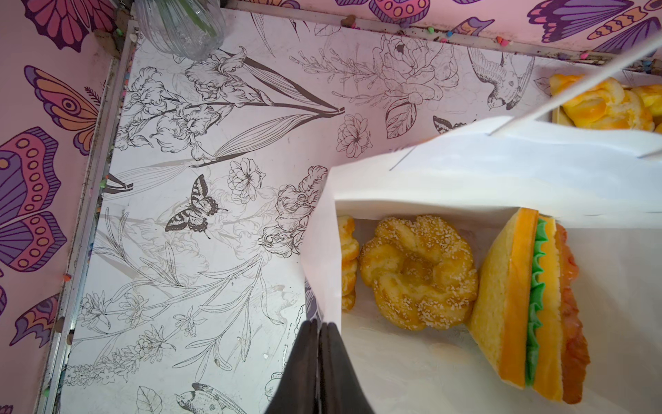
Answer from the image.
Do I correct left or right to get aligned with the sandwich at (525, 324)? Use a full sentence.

In the photo, the sandwich at (525, 324) is found to the right of the gripper.

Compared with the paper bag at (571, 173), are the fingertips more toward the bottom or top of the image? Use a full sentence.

The fingertips are closer to the bottom edge than the paper bag at (571, 173).

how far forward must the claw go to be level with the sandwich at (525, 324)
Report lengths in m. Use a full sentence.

Ignoring sideways offset, the sandwich at (525, 324) is ahead of the fingertips along the gripper's axis by 0.052 m.

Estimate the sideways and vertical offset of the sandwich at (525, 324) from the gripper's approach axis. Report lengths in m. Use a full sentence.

The gripper should go 0.148 m to the right and 0.063 m down.

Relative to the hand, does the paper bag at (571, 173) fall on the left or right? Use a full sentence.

To bring the tool in line with the paper bag at (571, 173), nudge it right.

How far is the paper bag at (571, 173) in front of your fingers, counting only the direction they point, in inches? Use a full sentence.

For the fingertips to be even with the paper bag at (571, 173), the arm must advance 2.7 in.

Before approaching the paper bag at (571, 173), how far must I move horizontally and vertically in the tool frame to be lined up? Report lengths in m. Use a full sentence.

Move the gripper 0.148 m to the right and 0.040 m up.

